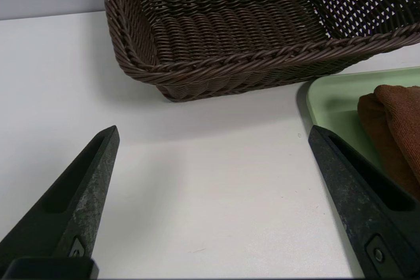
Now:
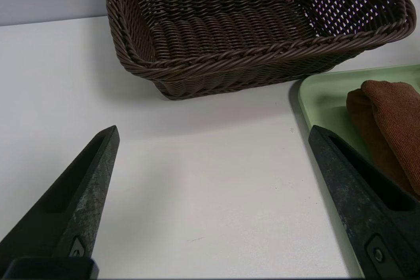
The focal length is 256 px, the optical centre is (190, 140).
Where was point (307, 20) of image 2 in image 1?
[317, 17]
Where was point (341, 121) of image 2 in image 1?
[351, 127]
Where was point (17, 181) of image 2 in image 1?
[12, 187]
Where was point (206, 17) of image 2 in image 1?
[210, 14]
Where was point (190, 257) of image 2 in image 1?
[192, 269]
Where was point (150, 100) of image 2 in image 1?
[150, 102]
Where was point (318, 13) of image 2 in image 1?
[329, 10]
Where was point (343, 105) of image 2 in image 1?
[354, 109]
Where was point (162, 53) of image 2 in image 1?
[164, 52]
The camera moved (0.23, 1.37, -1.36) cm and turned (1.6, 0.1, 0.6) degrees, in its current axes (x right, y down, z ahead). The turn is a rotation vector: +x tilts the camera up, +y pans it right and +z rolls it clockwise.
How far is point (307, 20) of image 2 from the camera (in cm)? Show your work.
Match in image 1: (317, 17)
Lens distortion: small
Without the rotation = (317, 17) rotated by (-1.6, -0.1, -0.6) degrees = (314, 24)
Shift in x = 314 - 307 = 7 px, too small to triangulate
Depth by eye ≈ 36.8 cm
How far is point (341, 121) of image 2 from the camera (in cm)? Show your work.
Match in image 1: (351, 127)
Lens distortion: small
Without the rotation = (351, 127) rotated by (-1.6, -0.1, -0.6) degrees = (350, 132)
Shift in y = 132 - 121 = 11 px
Pixels from centre = 132 - 140 = -8 px
Depth = (focal length · move down - pixels from centre · move ahead) / shift = (256 · 1.37 - (-8) · (-1.36)) / 11 = (350.72 - 10.88) / 11 = 339.84 / 11 = 30.9 cm
